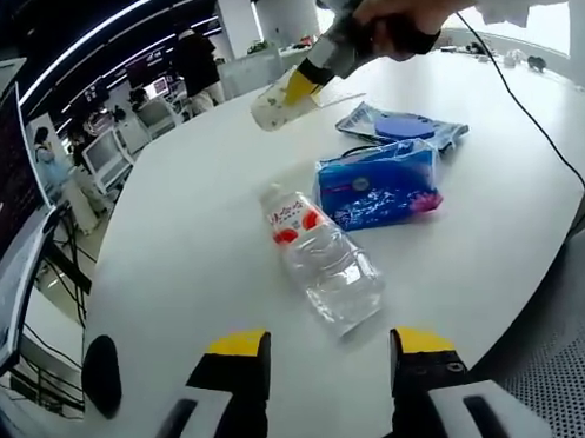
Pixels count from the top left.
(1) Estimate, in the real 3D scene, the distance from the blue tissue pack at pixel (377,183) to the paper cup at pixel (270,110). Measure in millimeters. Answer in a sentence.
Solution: The vector from the blue tissue pack at pixel (377,183) to the paper cup at pixel (270,110) has a length of 163 millimeters.
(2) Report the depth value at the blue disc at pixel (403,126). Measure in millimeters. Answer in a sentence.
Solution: The blue disc at pixel (403,126) appears at a camera distance of 375 millimeters.
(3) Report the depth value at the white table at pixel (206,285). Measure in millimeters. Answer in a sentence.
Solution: From where the picture was taken, the white table at pixel (206,285) is about 260 millimeters away.
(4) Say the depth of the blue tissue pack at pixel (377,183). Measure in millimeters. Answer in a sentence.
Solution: The range from the camera to the blue tissue pack at pixel (377,183) is 256 millimeters.
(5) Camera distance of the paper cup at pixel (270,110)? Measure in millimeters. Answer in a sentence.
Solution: From where the picture was taken, the paper cup at pixel (270,110) is about 296 millimeters away.
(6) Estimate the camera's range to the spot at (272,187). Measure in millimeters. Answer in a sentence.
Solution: In camera coordinates, the spot at (272,187) has a depth of 279 millimeters.
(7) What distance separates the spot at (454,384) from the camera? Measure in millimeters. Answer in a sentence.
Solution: From where the picture was taken, the spot at (454,384) is about 54 millimeters away.
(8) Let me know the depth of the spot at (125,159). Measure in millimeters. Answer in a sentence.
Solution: In camera coordinates, the spot at (125,159) has a depth of 2354 millimeters.
